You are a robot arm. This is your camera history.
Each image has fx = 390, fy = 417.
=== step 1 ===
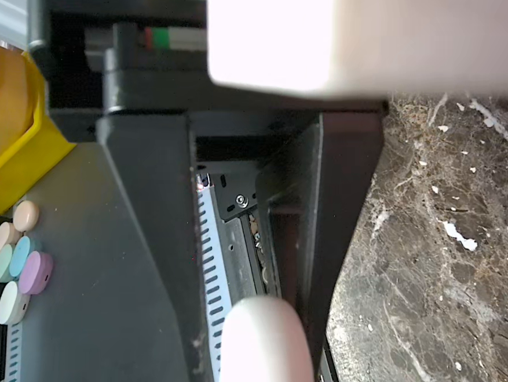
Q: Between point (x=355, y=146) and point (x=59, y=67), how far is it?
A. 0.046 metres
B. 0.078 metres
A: B
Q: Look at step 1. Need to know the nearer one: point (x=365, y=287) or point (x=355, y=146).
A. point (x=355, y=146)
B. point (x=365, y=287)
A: A
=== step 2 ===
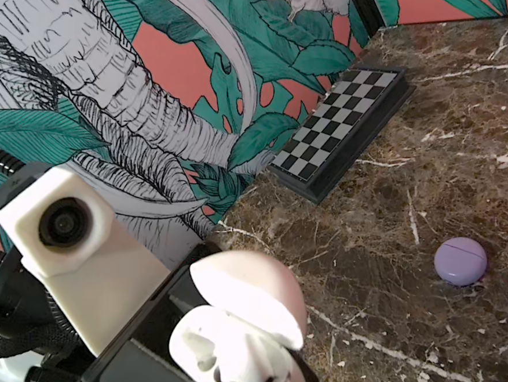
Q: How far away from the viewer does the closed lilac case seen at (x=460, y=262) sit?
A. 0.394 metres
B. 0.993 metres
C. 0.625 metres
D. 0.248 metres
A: A
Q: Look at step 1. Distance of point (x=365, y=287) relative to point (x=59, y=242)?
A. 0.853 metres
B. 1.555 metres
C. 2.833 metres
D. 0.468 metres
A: D
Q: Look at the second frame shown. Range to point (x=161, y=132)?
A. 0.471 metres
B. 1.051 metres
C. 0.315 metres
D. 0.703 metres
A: D
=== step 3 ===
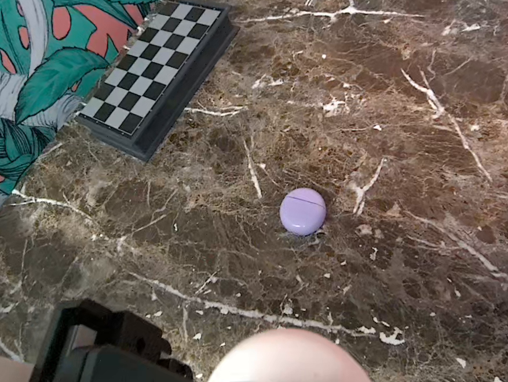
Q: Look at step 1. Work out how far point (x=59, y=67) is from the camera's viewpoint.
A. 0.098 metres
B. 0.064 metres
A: A
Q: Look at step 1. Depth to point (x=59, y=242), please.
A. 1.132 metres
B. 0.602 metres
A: B
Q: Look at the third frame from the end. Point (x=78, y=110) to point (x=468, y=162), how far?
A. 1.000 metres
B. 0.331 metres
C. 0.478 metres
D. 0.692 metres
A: B
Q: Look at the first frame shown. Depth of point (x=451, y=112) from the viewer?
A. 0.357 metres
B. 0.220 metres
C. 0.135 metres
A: A
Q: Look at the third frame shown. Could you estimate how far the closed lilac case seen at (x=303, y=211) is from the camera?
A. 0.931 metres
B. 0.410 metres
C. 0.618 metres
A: B
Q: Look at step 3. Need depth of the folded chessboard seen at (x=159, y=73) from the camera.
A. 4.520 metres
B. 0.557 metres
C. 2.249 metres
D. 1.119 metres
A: B
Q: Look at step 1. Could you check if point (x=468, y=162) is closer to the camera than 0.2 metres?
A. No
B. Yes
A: A
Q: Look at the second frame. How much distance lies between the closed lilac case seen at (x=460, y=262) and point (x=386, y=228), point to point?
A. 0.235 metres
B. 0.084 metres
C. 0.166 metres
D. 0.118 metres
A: D
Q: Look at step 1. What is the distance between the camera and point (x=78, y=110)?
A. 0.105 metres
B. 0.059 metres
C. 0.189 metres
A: A
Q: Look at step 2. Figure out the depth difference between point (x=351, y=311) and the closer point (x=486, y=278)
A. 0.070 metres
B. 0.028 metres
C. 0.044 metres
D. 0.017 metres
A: A
